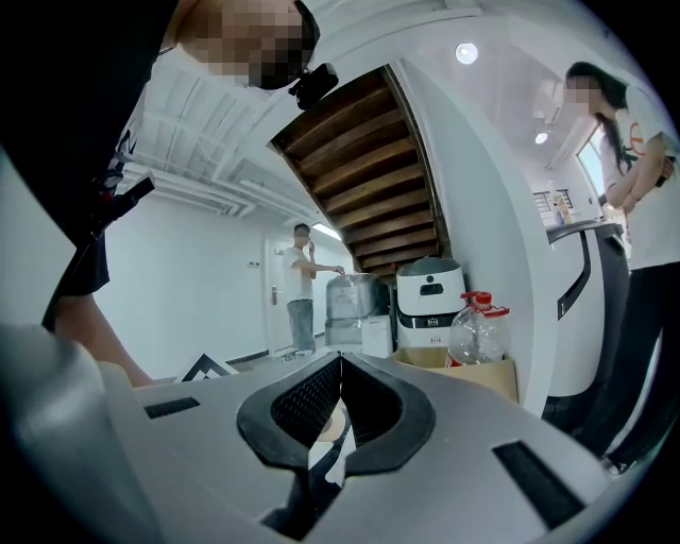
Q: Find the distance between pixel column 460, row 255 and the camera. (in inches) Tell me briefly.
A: Measured from the camera, pixel column 460, row 255 is 53.0 inches away.
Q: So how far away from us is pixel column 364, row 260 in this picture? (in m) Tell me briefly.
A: The depth of pixel column 364, row 260 is 2.458 meters.
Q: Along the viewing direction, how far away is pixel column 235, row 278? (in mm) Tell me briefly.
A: The camera sees pixel column 235, row 278 at a depth of 2080 millimeters.
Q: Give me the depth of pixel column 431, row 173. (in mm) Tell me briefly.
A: The distance from the camera to pixel column 431, row 173 is 1499 millimeters.
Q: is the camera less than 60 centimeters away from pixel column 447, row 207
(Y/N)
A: N
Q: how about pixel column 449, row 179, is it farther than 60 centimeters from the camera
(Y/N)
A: Y
